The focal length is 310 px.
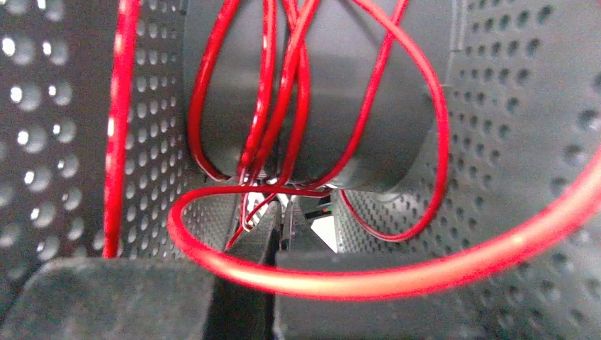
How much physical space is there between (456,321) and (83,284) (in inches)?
1.49

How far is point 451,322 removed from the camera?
0.029 m

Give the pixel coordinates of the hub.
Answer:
(341, 93)

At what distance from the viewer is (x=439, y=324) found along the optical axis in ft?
0.096

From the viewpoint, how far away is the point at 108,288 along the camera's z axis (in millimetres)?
31

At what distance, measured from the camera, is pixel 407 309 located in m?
0.030

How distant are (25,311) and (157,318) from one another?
0.044ft

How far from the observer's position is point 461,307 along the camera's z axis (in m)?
0.030

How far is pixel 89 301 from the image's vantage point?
3.1cm

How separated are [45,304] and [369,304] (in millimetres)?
32

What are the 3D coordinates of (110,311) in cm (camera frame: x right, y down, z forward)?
(-1.9, 1.4, 3.0)

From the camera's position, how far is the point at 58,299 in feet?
0.101

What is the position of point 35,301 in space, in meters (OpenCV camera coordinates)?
(-0.027, 0.013, 0.031)

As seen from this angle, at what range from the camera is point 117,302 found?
0.031 metres
